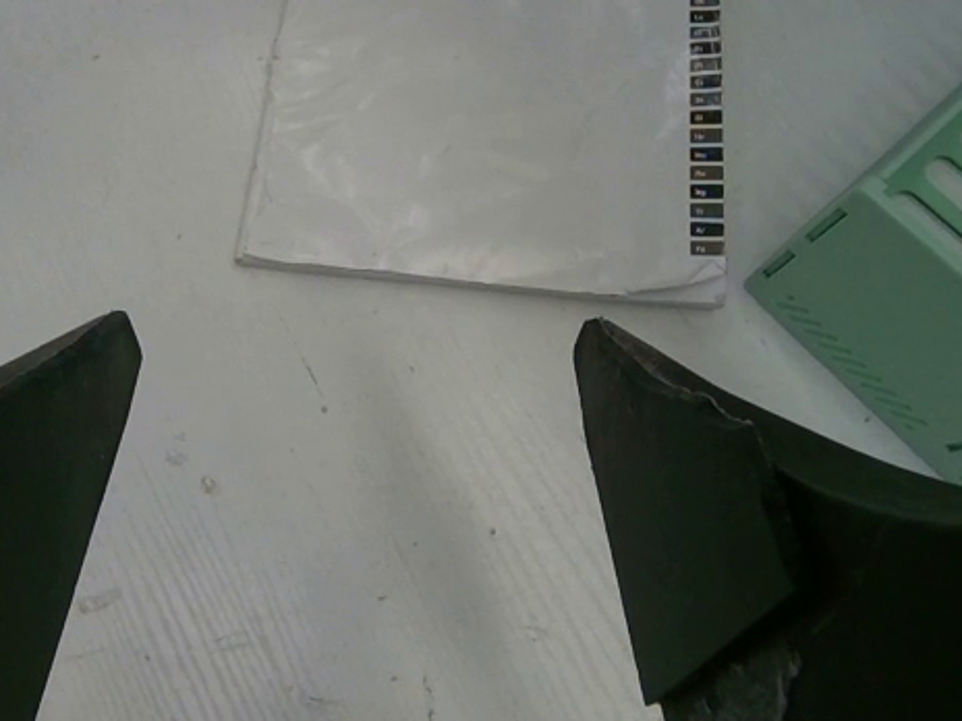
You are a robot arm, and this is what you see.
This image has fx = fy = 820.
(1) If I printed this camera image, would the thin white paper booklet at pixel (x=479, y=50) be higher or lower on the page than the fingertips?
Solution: higher
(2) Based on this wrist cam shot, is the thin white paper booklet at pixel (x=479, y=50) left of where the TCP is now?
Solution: no
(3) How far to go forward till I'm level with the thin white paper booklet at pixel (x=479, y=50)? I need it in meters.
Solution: about 0.196 m
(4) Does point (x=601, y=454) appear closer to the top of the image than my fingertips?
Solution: no
